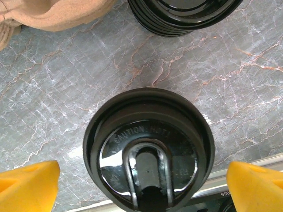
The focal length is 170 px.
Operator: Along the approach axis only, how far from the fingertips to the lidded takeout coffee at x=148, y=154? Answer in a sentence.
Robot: The gripper's remaining advance to be level with the lidded takeout coffee at x=148, y=154 is 0.5 centimeters.
